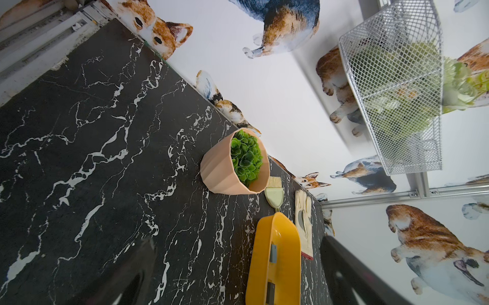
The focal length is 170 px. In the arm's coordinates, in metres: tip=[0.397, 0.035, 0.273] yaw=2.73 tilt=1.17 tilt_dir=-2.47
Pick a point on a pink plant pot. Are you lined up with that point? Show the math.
Pink plant pot: at (219, 177)
Where the gripper would land, going straight down: (107, 245)
Offset right in the picture ≈ 0.139 m
Offset up in the picture ≈ 0.113 m
Picture right, in the arm's axes = (cos(yaw), sin(yaw)) = (cos(2.73), sin(2.73)) = (-0.916, 0.400)
Picture up, in the arm's axes = (-sin(yaw), cos(yaw)) = (-0.400, -0.916)
Move = offset right × picture right + offset up × picture up = 0.139 × (-0.916, 0.400) + 0.113 × (-0.400, -0.916) = (-0.173, -0.048) m
Target = tip + move = (0.397, 0.035) + (-0.173, -0.048) = (0.224, -0.013) m
Length of the move = √((-0.173)² + (-0.048)²) = 0.180 m
Lined up (within 0.02 m)? 0.180 ≥ 0.02, so no
